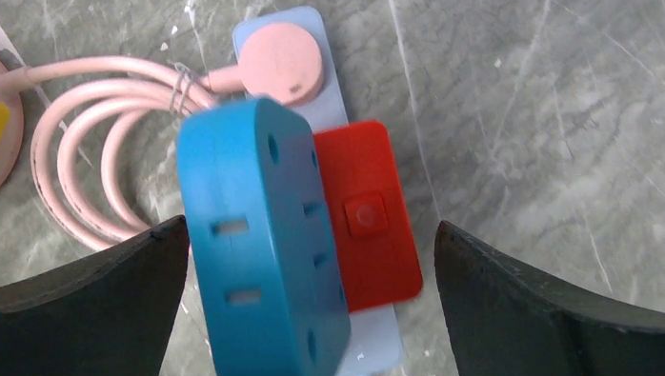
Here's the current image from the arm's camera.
### What's the camera depth reading for the point at (x=403, y=240)?
about 13.0 centimeters

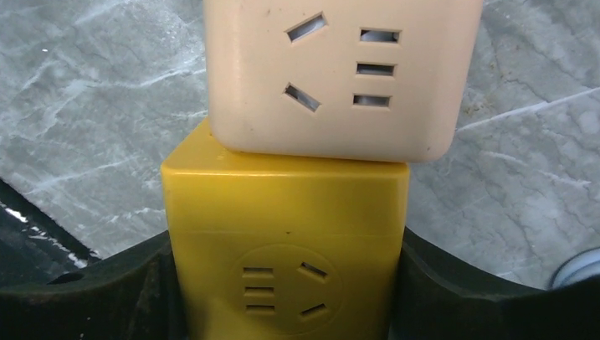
### What's the camera depth reading for the point at (x=318, y=55)?
about 7.6 centimeters

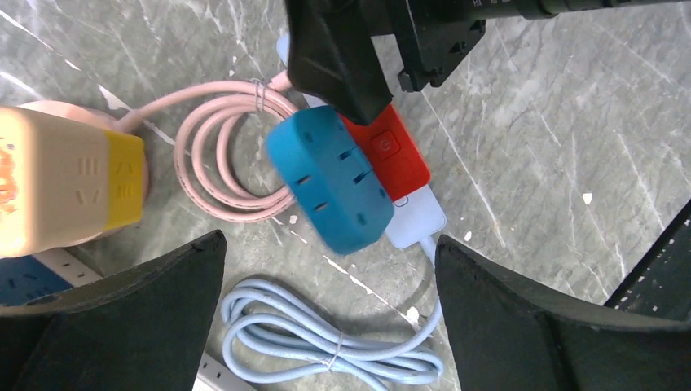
### What's the camera depth reading for the point at (x=518, y=219)?
about 29.0 centimeters

